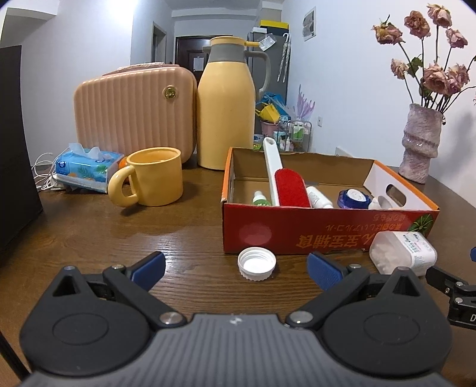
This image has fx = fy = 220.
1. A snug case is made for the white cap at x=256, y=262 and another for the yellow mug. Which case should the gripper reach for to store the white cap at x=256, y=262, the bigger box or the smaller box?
the smaller box
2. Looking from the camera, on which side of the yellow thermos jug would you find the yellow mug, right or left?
left
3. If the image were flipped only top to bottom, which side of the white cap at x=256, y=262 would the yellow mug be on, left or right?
left
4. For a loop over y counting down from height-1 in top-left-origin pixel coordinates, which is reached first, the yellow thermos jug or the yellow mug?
the yellow mug
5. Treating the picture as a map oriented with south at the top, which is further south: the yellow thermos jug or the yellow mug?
the yellow thermos jug
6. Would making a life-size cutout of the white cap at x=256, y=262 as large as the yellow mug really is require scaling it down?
no
